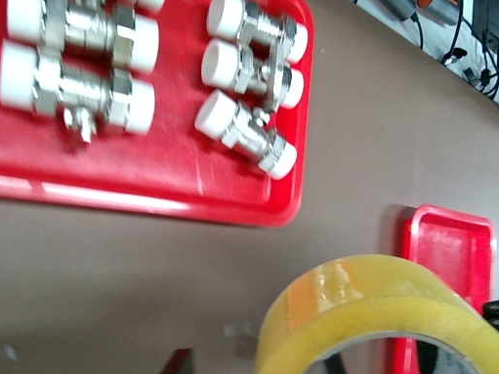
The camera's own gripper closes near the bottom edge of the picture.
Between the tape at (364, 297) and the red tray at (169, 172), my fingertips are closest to the tape.
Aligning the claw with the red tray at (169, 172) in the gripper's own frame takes 0.099 m to the left and 0.093 m up.
